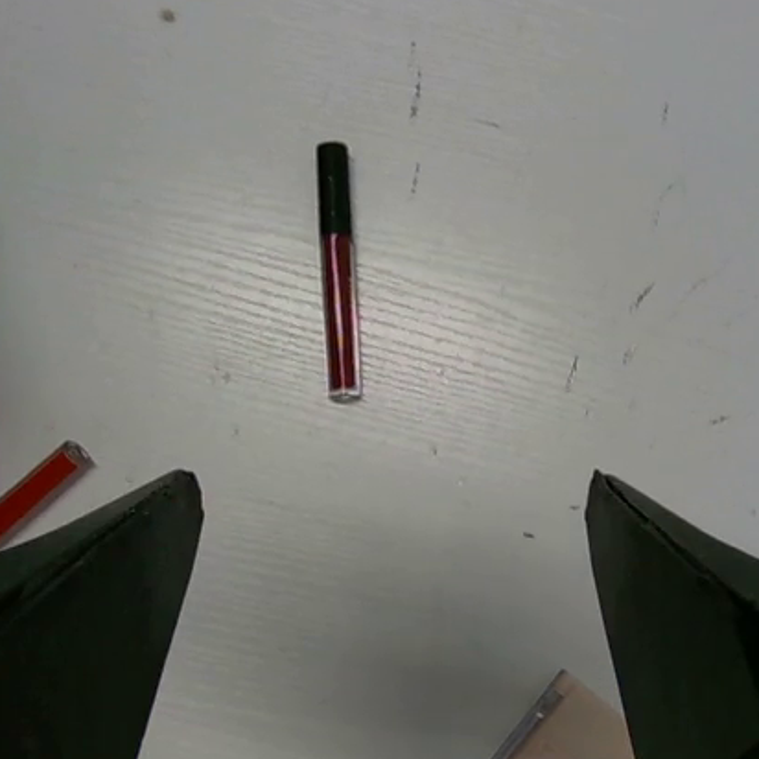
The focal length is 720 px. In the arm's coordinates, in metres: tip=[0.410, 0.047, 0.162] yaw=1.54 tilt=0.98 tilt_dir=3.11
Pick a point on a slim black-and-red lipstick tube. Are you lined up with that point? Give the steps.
Slim black-and-red lipstick tube: at (341, 315)
Spot straight below the gripper: (406, 484)
Error right in the image: about -0.027 m
Error up in the image: about 0.068 m
Image right, in the arm's axes = (cos(yaw), sin(yaw)) = (cos(1.54), sin(1.54)) = (0.031, 1.000)
Image up, in the arm's axes = (-sin(yaw), cos(yaw)) = (-1.000, 0.031)
Move = error right * image right + error up * image up = -0.027 * (0.031, 1.000) + 0.068 * (-1.000, 0.031) = (-0.069, -0.025) m
Target = tip + move = (0.410, 0.047) + (-0.069, -0.025) = (0.341, 0.022) m
Length of the move = sqrt((-0.069)^2 + (-0.025)^2) = 0.073 m
Lined up (within 0.02 m)? 0.073 >= 0.02, so no
